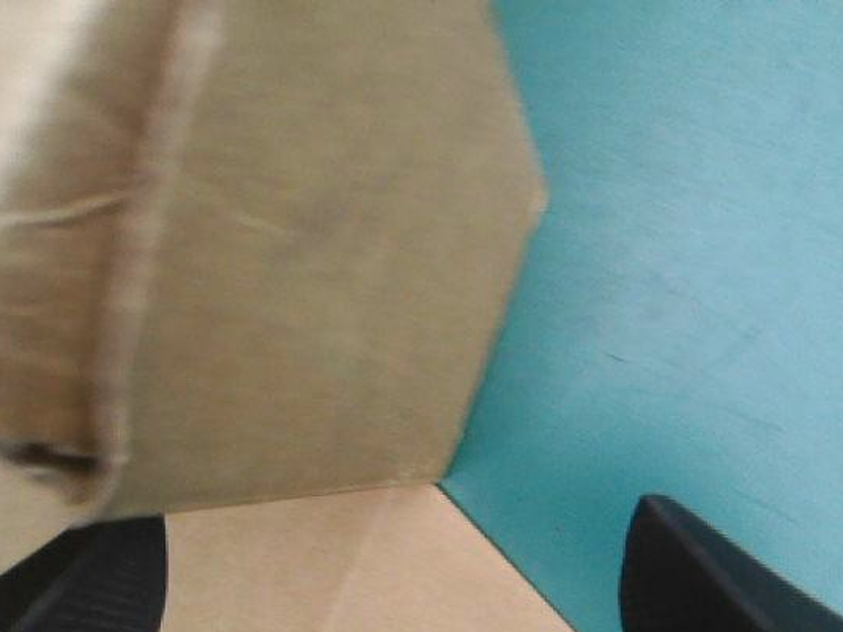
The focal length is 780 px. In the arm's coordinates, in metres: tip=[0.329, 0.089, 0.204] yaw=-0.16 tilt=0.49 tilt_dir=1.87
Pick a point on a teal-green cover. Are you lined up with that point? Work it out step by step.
Teal-green cover: pixel (694, 353)
Where the gripper would land: (480, 474)
Offset right in the picture ≈ 0.063 m
Offset up in the picture ≈ 0.040 m
Picture right, in the arm's axes = (cos(yaw), sin(yaw)) = (cos(-0.16), sin(-0.16)) = (0.987, -0.159)
Picture up, in the arm's axes = (-sin(yaw), cos(yaw)) = (0.159, 0.987)
Move = offset right × picture right + offset up × picture up = 0.063 × (0.987, -0.159) + 0.040 × (0.159, 0.987) = (0.069, 0.029) m
Target = tip + move = (0.329, 0.089) + (0.069, 0.029) = (0.398, 0.118) m
Length of the move = √(0.069² + 0.029²) = 0.075 m
Lined up (within 0.02 m)? 0.075 ≥ 0.02, so no
